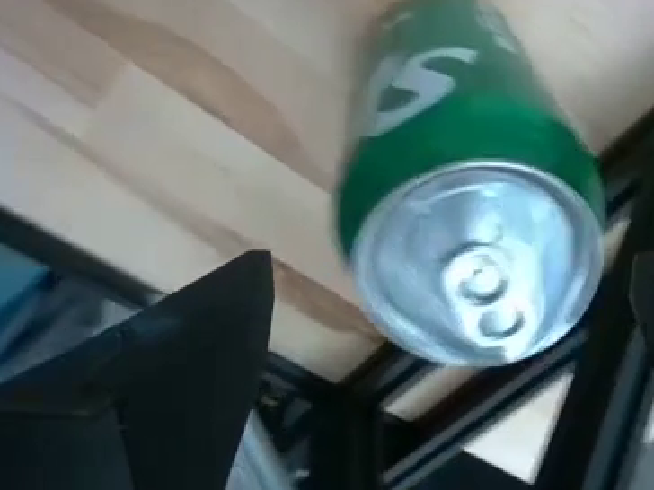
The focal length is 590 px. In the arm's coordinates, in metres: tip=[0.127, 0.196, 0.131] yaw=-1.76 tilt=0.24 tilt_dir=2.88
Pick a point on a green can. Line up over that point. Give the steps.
Green can: pixel (471, 192)
Spot straight below the gripper: (465, 233)
Gap right in the picture ≈ 0.000 m
Gap up in the picture ≈ 0.008 m
Picture right, in the arm's axes = (cos(yaw), sin(yaw)) = (cos(-1.76), sin(-1.76)) = (-0.188, -0.982)
Picture up, in the arm's axes = (-sin(yaw), cos(yaw)) = (0.982, -0.188)
Move = gap right × picture right + gap up × picture up = 0.000 × (-0.188, -0.982) + 0.008 × (0.982, -0.188) = (0.008, -0.002) m
New position = tip + move = (0.127, 0.196) + (0.008, -0.002) = (0.135, 0.194) m
Length of the move = √(0.008² + (-0.002)²) = 0.008 m
Lined up already (within 0.02 m)? 0.008 < 0.02, so yes
